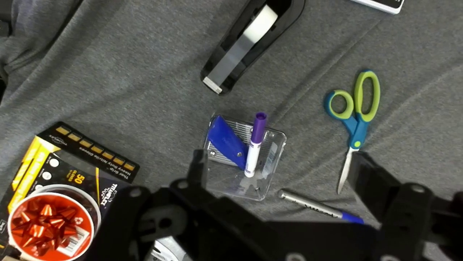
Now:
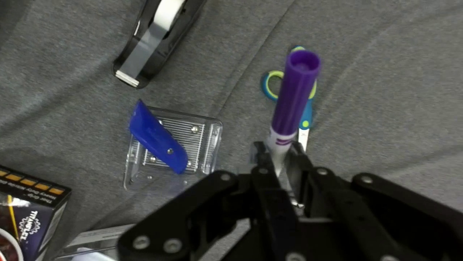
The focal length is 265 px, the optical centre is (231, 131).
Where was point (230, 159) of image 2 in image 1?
[280, 163]
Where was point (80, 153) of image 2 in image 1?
[151, 136]
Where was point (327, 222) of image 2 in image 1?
on the gripper
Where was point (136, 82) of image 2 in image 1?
[220, 90]
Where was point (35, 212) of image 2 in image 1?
[115, 185]
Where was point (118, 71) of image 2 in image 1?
[206, 78]
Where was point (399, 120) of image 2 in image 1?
[447, 153]
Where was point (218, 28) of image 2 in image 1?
[296, 41]
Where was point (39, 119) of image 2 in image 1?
[122, 101]
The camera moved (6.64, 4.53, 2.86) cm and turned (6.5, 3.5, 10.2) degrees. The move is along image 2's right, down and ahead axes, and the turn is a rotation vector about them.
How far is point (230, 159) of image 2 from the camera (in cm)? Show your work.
Same point in image 1: (280, 163)
Lens distortion: small
With the camera's turn undone = (280, 163) rotated by (-6.5, -3.5, -10.2) degrees = (272, 186)
Shift in x = 272 - 230 = 42 px
Pixels from centre = 272 - 231 = 41 px
Depth = (focal length × move right - pixels from centre × move ahead) / shift = (265 × 6.64 - 41 × 2.86) / 42 = (1759.6 - 117.26) / 42 = 1642.34 / 42 = 39.1 cm
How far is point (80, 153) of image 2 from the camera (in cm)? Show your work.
Same point in image 1: (151, 136)
Lens distortion: small
With the camera's turn undone = (151, 136) rotated by (-6.5, -3.5, -10.2) degrees = (137, 183)
Shift in x = 137 - 80 = 57 px
Pixels from centre = 137 - 231 = -94 px
Depth = (focal length × move right - pixels from centre × move ahead) / shift = (265 × 6.64 - (-94) × 2.86) / 57 = (1759.6 - (-268.84)) / 57 = 2028.44 / 57 = 35.6 cm
